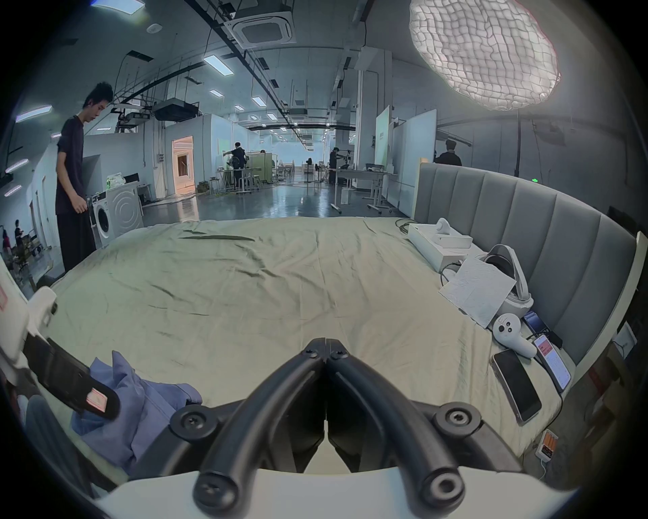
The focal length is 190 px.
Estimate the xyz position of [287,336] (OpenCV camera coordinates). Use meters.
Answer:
(-0.065, 0.136, 0.322)

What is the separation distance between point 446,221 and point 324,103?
7.766m

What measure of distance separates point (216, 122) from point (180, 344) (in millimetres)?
7890

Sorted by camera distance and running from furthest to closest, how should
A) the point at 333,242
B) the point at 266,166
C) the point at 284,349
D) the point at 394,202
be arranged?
1. the point at 266,166
2. the point at 394,202
3. the point at 333,242
4. the point at 284,349

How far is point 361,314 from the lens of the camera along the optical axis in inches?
15.02

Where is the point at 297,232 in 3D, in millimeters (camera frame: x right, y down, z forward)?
(-111, -112, 794)

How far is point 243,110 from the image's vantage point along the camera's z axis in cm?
556.0

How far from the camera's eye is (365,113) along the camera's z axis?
4626mm

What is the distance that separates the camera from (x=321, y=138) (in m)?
6.072

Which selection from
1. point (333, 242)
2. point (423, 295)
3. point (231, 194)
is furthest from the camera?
point (231, 194)

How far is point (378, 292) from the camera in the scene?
447 millimetres

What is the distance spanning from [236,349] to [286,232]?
571 millimetres

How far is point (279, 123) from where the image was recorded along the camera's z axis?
19.578 feet

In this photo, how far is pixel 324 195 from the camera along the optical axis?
4609 millimetres

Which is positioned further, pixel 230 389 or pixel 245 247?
pixel 245 247

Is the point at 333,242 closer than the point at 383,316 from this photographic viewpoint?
No

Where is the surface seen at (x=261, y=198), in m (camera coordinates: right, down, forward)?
(-1.494, -1.461, 4.320)

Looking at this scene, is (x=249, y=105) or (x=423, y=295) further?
(x=249, y=105)

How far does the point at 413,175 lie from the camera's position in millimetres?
2731

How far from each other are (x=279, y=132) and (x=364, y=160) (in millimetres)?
3350

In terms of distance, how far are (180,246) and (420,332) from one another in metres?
0.859

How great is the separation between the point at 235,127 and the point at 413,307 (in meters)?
8.213

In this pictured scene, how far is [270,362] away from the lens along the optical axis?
271 mm
